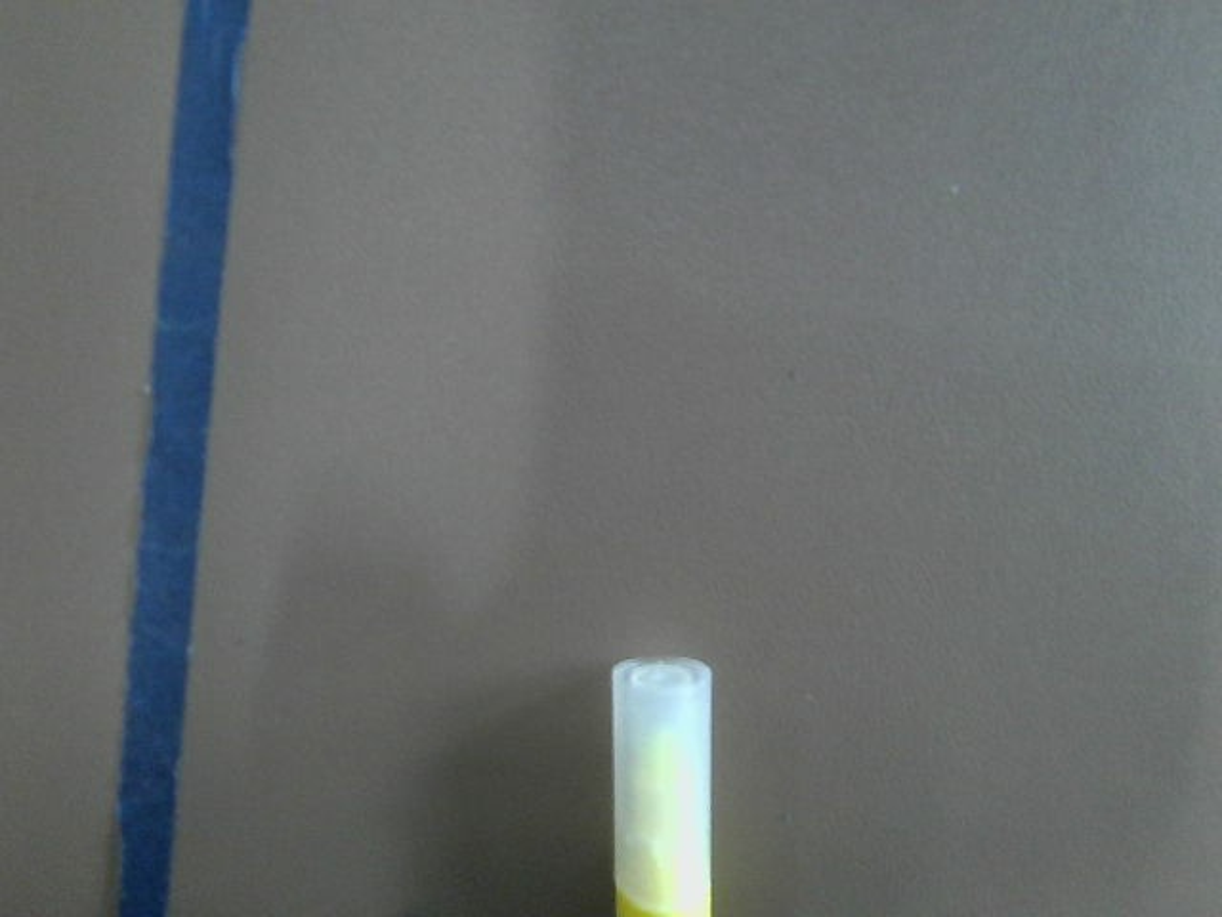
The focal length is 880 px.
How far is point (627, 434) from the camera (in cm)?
14.4
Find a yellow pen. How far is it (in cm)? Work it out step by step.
Pixel: (659, 696)
Endpoints: (615, 787), (709, 787)
Span in pixels = 709 - 615 = 94 px
Real span: about 1.5 cm
Depth = focal length * real span / span in pixels = 880 * 1.5 / 94 = 14.0 cm
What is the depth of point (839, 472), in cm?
14.5
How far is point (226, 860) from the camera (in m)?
0.152
